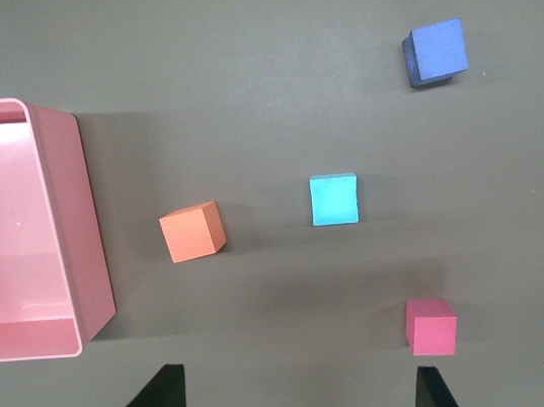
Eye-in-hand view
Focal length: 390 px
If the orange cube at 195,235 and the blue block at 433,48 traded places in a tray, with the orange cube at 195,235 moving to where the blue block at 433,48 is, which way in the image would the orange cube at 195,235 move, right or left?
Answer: Right.
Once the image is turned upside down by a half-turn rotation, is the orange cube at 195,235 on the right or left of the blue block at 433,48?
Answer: Right.
